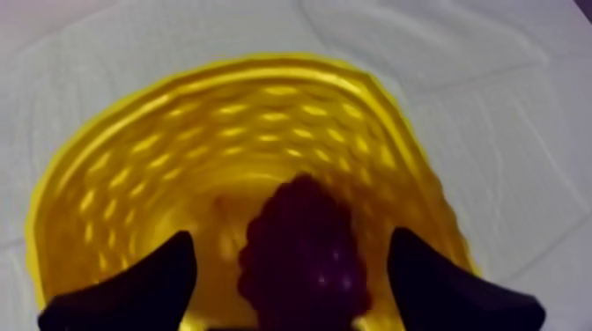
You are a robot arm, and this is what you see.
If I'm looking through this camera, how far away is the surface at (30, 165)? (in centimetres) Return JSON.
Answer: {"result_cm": 22.9}
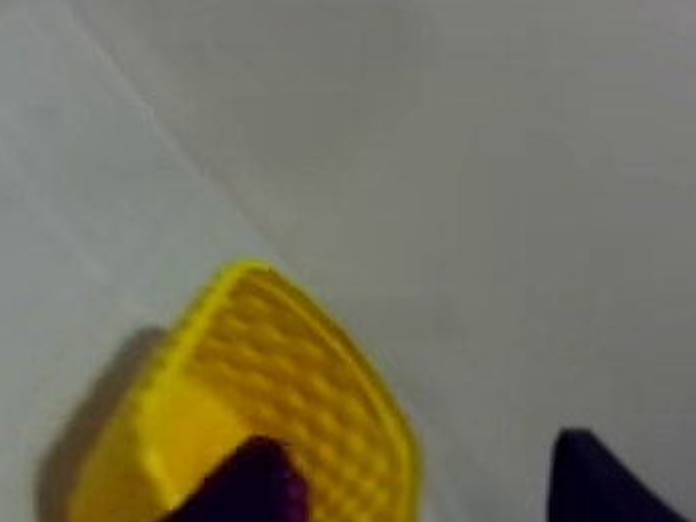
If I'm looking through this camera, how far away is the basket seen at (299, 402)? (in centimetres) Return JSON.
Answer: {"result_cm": 51.5}
